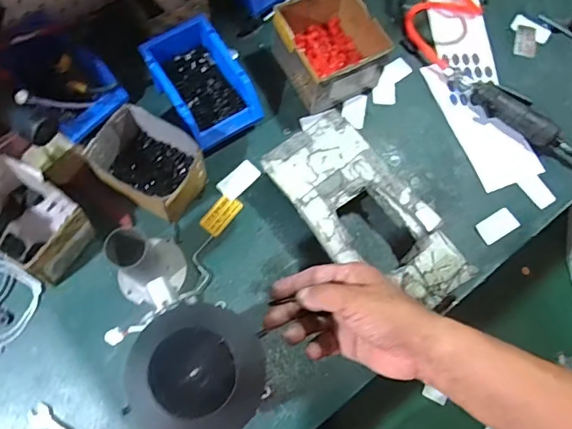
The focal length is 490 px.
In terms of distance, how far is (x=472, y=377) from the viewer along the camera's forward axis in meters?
0.381

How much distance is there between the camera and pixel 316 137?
2.397 feet

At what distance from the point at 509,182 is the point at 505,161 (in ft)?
0.120

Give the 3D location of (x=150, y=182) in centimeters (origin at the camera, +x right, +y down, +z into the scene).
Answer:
(-21.0, -5.0, 76.0)

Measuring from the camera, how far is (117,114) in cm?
70.8

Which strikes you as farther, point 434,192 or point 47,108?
point 434,192

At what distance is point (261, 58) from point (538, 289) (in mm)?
1218

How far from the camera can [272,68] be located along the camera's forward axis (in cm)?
83.6

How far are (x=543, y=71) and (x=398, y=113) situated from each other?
0.879 feet

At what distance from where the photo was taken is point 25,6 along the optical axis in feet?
2.442

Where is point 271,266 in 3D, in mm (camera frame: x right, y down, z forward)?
(-22, 78, 740)

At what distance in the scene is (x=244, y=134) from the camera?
80.6 centimetres

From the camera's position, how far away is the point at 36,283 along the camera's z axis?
27.65 inches

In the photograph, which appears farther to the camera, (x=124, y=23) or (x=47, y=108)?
(x=124, y=23)

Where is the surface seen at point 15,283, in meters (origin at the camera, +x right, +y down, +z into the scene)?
(-0.386, 0.099, 0.703)

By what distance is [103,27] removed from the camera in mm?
763

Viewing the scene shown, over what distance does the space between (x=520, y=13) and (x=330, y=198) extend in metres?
0.524

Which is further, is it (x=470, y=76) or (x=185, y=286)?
(x=470, y=76)

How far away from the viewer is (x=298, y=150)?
72.3 centimetres

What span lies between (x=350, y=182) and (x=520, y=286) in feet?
3.716

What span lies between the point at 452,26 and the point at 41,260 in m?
0.764
